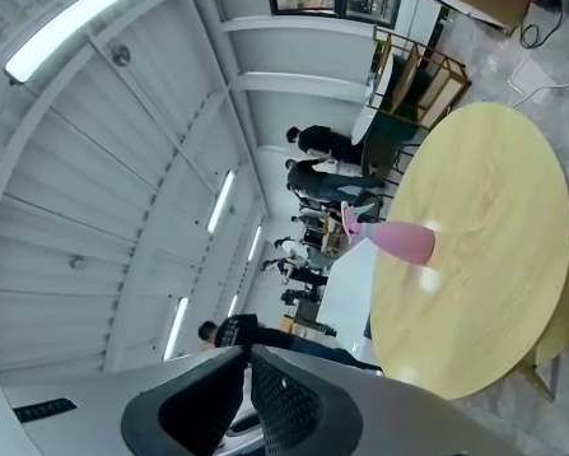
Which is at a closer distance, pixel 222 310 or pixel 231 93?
pixel 231 93

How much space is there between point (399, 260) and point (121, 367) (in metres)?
3.172

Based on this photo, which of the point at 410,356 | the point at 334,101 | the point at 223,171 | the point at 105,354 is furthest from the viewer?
the point at 223,171

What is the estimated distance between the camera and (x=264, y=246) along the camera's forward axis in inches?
167.38

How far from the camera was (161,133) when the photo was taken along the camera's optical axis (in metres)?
1.758

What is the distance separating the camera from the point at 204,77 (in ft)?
7.184

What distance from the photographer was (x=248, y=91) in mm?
2774

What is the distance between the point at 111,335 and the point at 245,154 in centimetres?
379.1

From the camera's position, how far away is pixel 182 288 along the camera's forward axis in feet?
9.282

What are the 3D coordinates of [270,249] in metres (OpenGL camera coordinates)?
(-0.295, -0.452, -4.144)

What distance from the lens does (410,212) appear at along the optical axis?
483 millimetres

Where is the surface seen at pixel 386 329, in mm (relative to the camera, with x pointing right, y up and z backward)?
(253, -231, -410)

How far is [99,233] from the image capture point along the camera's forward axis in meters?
1.251

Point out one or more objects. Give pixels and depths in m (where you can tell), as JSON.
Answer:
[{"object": "spray bottle", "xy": [399, 241], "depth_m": 0.365}, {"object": "table", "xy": [491, 287]}]

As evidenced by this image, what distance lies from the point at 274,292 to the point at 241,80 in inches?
147.58

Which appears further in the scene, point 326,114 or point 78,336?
point 326,114

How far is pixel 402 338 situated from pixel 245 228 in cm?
378.5

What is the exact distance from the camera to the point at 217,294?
3635 mm
